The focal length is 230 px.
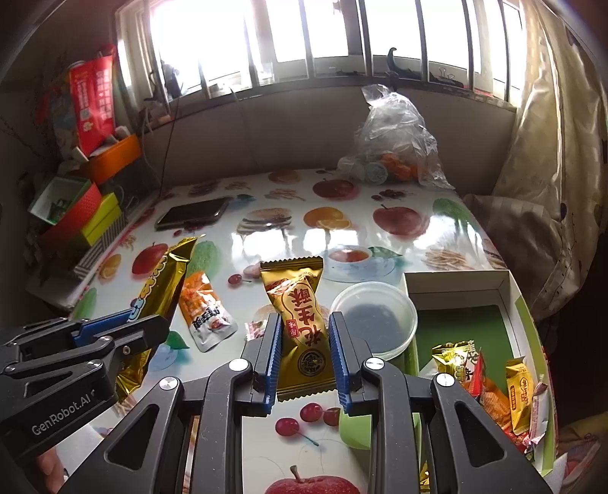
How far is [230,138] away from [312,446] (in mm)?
647

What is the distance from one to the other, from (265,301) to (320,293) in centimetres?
6.5

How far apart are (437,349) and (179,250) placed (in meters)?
0.227

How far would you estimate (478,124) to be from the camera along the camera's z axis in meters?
0.413

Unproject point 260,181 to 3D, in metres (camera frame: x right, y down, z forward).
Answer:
(-0.100, -0.181, 0.523)

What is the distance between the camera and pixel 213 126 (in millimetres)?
519

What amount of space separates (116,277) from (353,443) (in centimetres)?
45.6

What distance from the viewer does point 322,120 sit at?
0.495m

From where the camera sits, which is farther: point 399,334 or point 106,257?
point 106,257

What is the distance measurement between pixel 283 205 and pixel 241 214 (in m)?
0.080

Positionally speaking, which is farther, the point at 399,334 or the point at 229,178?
the point at 229,178

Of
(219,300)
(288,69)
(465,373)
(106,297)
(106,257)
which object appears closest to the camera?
(465,373)

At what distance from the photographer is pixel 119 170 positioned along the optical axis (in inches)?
18.38

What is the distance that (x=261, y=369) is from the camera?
0.077 metres

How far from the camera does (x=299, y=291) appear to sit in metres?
0.126

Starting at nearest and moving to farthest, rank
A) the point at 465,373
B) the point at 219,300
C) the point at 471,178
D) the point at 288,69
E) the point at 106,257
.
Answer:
1. the point at 465,373
2. the point at 219,300
3. the point at 106,257
4. the point at 288,69
5. the point at 471,178

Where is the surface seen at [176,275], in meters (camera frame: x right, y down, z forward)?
(-0.087, 0.012, 0.145)

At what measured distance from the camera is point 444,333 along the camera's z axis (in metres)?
0.203

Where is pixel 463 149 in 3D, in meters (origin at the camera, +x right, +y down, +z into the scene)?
(0.431, -0.293, 0.471)

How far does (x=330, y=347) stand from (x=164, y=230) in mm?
450

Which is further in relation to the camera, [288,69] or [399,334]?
[288,69]

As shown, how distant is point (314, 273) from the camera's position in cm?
13.7

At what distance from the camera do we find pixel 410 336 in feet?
0.501
